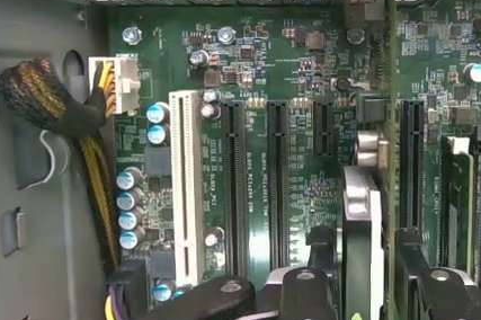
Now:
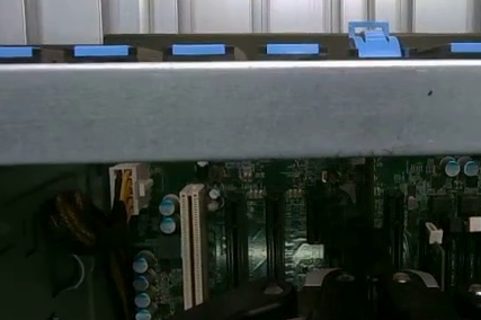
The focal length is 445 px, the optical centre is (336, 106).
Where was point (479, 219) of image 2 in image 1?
out of view
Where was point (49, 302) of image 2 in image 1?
[11, 192]
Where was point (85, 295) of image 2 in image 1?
[59, 201]
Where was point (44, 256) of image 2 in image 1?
[6, 136]
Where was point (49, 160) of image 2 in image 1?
on the gripper
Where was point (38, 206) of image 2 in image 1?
out of view
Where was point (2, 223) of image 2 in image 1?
out of view
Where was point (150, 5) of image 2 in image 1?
out of view
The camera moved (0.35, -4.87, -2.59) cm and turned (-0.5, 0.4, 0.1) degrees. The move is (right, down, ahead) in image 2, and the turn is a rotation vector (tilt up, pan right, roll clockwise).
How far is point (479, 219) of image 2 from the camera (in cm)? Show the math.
In image 1: out of view, so can't triangulate
Depth by eye ≈ 21.8 cm
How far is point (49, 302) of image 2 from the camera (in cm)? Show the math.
In image 1: (11, 192)
Lens distortion: too large to triangulate
Depth by eye ≈ 16.9 cm
